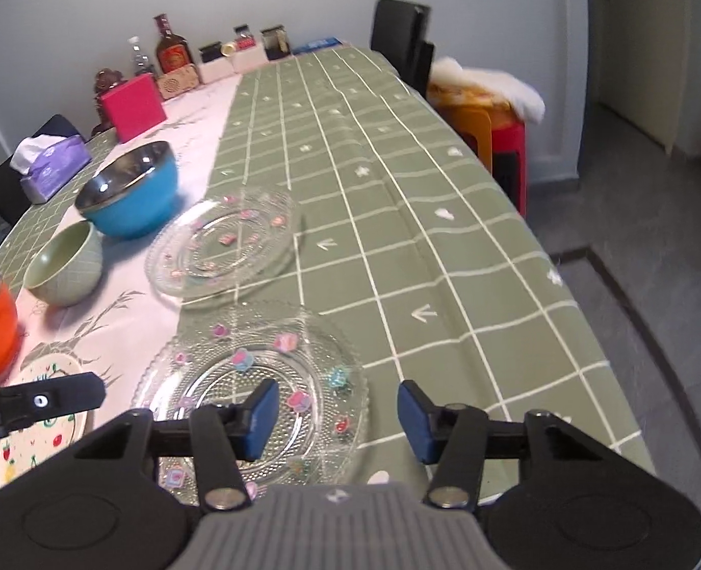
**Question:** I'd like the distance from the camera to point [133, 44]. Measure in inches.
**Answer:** 32.5 inches or so.

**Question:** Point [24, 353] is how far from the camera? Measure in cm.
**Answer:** It's roughly 29.2 centimeters from the lens.

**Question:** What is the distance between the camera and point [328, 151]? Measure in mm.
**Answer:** That's 431 millimeters.

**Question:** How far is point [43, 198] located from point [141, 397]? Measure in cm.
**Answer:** Estimated: 67.5 centimeters.

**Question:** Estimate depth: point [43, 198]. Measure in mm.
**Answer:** 600 millimeters or so.

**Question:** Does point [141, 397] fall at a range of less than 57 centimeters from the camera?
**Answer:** yes

